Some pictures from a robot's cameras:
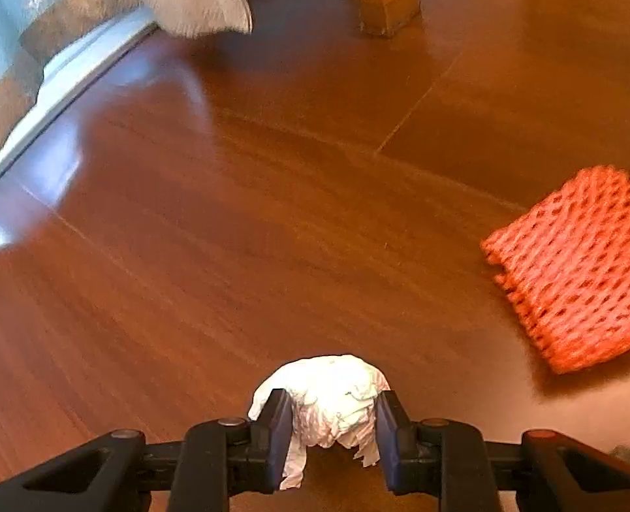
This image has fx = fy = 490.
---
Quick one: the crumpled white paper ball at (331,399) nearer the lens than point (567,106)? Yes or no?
Yes.
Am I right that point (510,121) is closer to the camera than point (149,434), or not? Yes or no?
No.
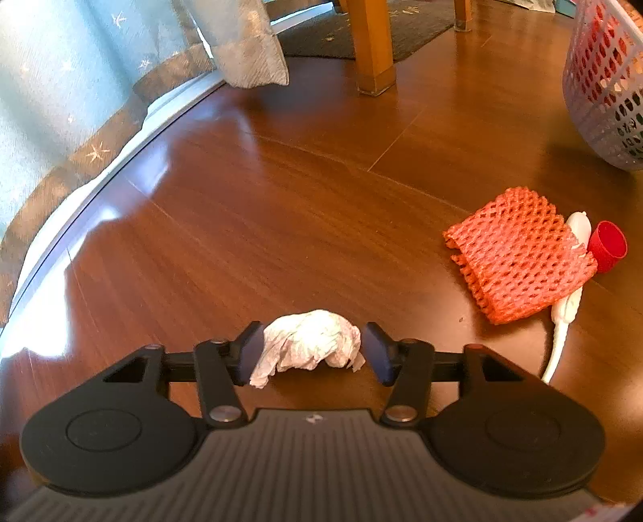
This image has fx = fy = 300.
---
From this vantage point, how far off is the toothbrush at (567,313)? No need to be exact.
0.14 m.
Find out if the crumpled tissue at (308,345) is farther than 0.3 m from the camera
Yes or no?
No.
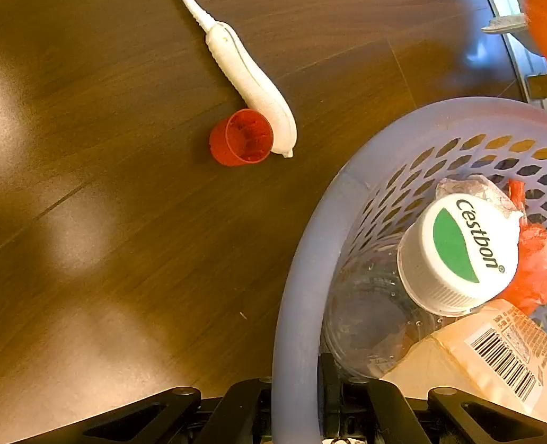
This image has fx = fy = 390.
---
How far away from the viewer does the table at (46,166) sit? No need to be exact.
0.22 m.
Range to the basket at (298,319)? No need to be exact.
0.09 m.
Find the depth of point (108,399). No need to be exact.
0.23 m.
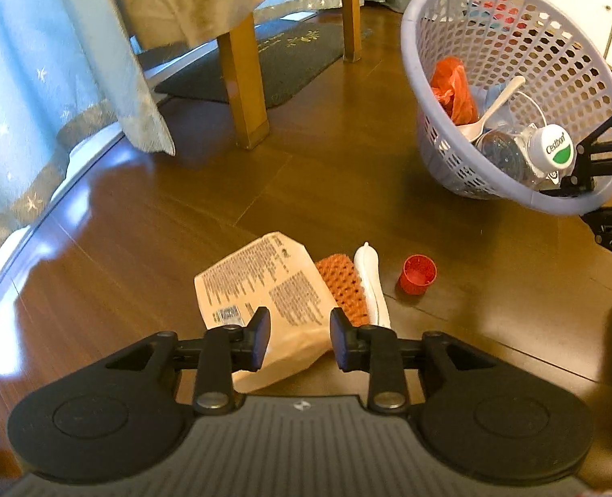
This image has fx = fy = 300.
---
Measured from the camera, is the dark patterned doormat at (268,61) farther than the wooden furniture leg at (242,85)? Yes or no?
Yes.
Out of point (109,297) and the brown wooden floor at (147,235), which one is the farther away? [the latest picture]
The brown wooden floor at (147,235).
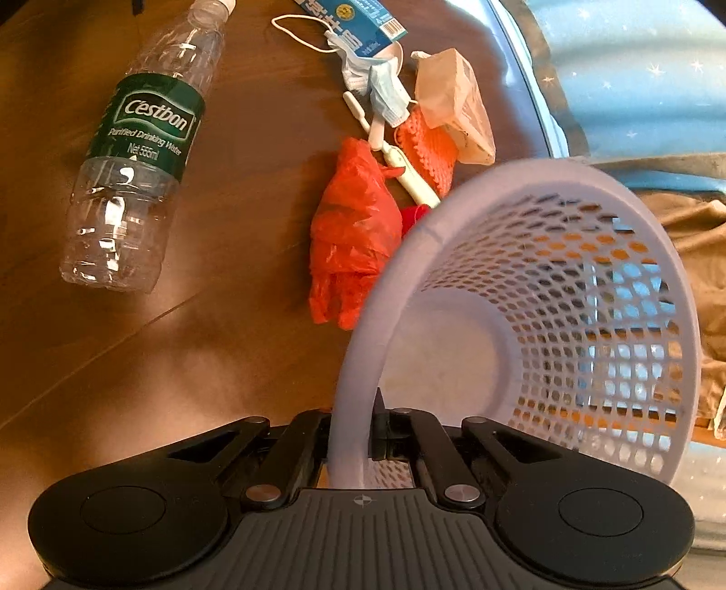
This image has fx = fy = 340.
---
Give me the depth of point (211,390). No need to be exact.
0.21 m.
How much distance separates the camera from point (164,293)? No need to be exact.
0.19 m.
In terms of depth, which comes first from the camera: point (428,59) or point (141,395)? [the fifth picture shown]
Point (141,395).
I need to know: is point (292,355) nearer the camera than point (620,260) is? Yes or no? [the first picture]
No.
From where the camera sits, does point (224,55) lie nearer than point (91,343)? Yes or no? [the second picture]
No.
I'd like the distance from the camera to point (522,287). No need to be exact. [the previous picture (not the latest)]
0.29 m.
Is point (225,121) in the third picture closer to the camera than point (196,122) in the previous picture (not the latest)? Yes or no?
Yes.
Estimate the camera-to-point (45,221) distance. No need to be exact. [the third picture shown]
0.22 m.
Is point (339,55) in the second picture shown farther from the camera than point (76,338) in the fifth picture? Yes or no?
Yes.
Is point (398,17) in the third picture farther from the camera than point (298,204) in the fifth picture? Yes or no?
Yes.
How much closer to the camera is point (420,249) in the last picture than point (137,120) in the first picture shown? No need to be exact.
0.32 m.
